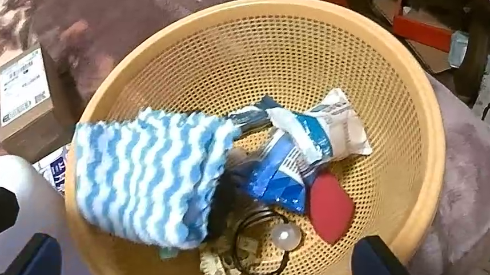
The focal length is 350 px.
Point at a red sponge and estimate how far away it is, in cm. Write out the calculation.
Position in the image: (330, 209)
Opposite edges: (309, 220), (347, 193)
Apparent size = sqrt((347 - 309)^2 + (220 - 193)^2) = 47 px
Actual size ≈ 3.5 cm
Distance = focal length * actual size / apparent size = 350 * 3.5 / 47 = 26.1 cm
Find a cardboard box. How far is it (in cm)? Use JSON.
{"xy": [24, 100], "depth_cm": 40.1}
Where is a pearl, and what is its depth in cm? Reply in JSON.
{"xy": [284, 237], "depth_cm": 26.6}
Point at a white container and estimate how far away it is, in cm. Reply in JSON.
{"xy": [37, 211], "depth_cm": 23.8}
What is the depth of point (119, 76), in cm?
30.6
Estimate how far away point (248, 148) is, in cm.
34.0
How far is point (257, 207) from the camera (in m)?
0.270
